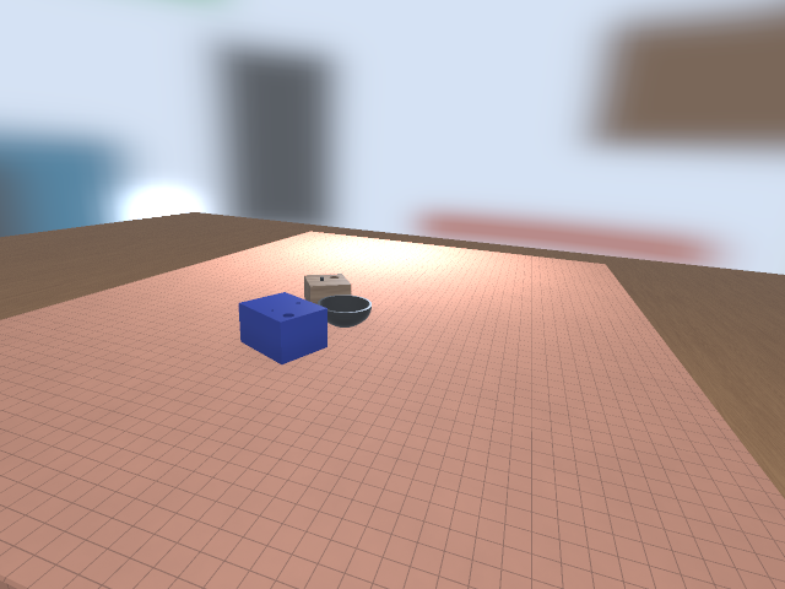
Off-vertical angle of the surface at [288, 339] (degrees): 0
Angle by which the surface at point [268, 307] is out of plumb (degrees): 90
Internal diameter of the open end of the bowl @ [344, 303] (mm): 93
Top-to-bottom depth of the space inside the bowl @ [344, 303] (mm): 32
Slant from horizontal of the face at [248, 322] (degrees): 90
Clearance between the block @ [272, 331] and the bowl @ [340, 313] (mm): 43
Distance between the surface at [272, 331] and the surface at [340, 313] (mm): 143
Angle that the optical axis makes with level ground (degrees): 18
